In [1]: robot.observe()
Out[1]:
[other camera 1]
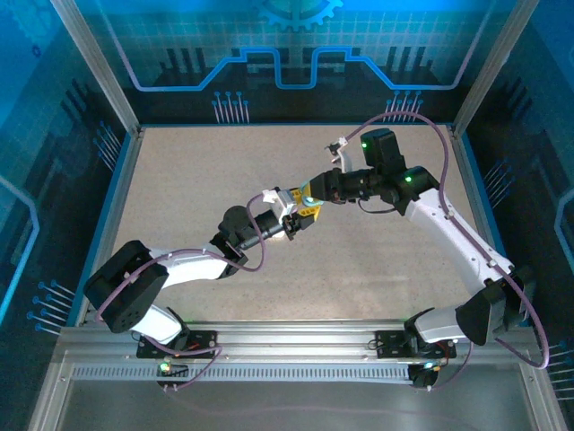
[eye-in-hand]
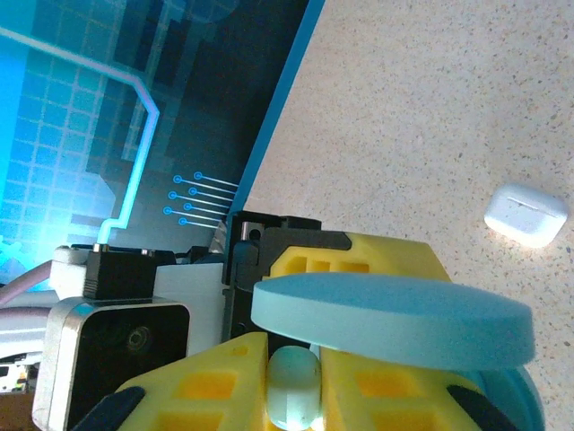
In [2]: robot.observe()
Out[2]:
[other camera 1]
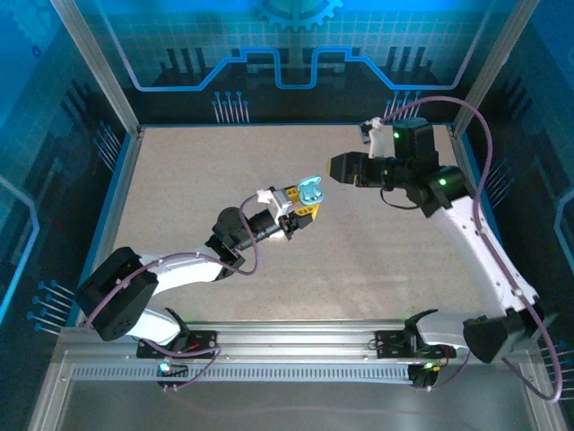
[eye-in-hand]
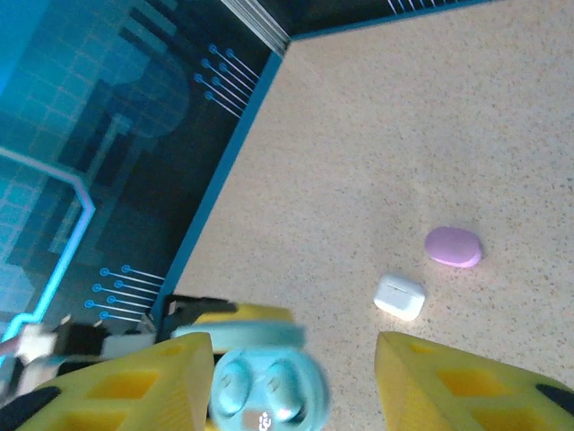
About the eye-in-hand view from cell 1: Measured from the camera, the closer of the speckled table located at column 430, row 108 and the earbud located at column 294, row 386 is the earbud.
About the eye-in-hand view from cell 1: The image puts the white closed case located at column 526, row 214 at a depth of 293 mm.
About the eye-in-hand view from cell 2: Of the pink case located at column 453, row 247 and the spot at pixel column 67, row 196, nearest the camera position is the pink case located at column 453, row 247.
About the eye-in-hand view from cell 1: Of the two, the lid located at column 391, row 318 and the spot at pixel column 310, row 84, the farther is the spot at pixel column 310, row 84.
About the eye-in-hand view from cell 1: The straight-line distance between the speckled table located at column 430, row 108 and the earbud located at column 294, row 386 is 407 mm.
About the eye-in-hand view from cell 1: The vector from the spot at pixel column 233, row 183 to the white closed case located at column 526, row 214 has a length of 601 mm.
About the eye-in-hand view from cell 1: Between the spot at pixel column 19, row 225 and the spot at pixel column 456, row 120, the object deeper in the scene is the spot at pixel column 19, row 225.
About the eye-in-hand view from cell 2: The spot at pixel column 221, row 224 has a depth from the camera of 738 mm.
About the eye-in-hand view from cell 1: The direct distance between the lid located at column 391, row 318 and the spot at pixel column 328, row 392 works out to 26 mm.
